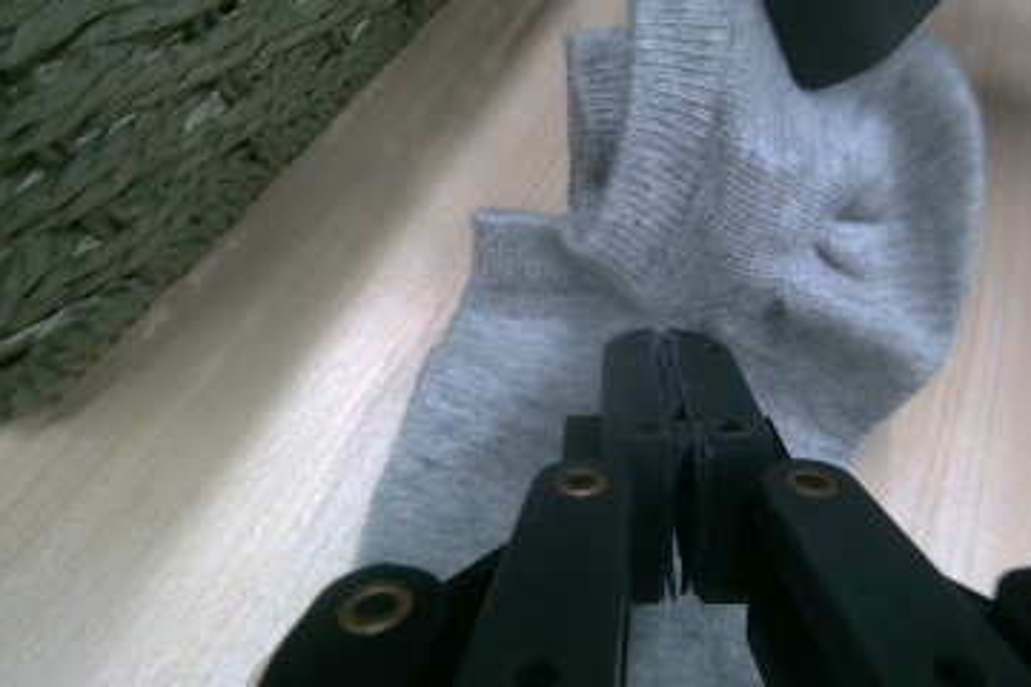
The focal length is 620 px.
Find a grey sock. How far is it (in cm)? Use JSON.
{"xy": [771, 164], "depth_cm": 8.9}
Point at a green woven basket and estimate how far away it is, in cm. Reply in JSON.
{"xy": [164, 98], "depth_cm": 9.1}
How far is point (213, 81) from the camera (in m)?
0.097
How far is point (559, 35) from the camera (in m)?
0.162
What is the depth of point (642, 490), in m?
0.071
